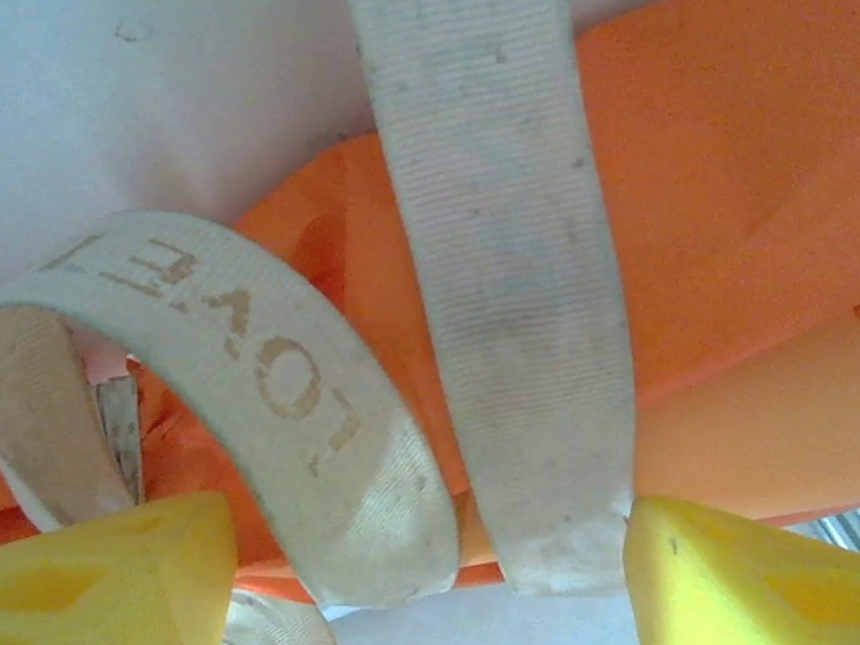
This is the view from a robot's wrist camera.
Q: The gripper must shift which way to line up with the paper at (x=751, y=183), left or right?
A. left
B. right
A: B
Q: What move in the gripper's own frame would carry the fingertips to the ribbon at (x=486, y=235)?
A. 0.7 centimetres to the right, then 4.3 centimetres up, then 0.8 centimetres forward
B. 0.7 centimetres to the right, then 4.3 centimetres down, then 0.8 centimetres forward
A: A
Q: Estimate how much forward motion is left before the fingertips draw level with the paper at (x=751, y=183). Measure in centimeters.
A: 1.5 centimetres
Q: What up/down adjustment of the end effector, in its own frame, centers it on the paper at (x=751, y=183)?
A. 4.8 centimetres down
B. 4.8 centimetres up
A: B
